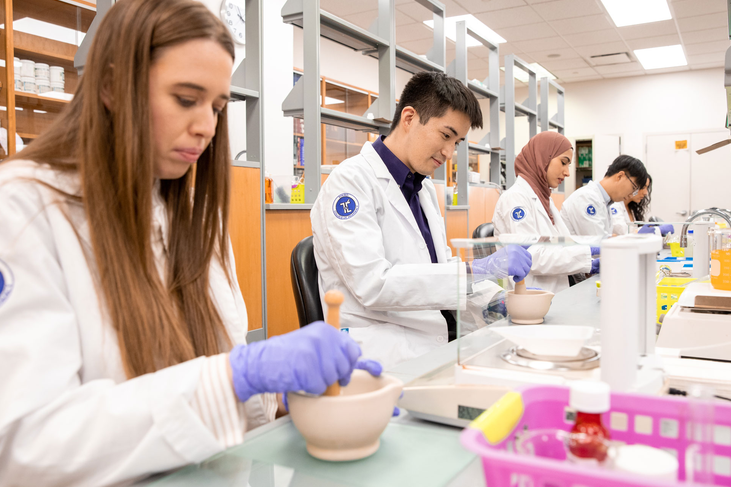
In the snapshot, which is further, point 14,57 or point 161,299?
point 14,57

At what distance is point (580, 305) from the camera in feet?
5.24

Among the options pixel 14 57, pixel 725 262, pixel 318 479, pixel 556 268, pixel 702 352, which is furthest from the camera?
pixel 14 57

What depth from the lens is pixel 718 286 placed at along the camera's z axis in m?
1.35

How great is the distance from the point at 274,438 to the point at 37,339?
31cm

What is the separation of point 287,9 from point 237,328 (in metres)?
2.24

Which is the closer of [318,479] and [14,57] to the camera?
[318,479]

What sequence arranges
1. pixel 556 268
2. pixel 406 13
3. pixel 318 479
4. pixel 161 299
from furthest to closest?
pixel 406 13
pixel 556 268
pixel 161 299
pixel 318 479

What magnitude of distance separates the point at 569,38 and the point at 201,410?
6468 millimetres

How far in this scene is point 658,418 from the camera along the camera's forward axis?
508 mm

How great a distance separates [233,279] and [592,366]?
65 cm

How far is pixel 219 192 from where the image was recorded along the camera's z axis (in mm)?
962

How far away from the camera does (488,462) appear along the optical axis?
0.44m

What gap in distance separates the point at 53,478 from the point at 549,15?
5.79 m

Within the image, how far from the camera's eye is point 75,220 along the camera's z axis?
0.77 m

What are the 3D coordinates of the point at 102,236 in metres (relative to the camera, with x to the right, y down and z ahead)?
(-0.35, -0.01, 0.76)

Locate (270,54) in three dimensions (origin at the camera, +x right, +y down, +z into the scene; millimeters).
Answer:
(-787, -1576, 4634)

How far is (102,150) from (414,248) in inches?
46.1

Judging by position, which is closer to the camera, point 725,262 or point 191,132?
point 191,132

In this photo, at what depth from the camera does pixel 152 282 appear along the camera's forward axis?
81cm

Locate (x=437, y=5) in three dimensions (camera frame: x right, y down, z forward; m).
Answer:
(0.50, -1.67, 3.84)

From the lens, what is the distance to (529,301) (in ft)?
4.24

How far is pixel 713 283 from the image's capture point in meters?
1.37
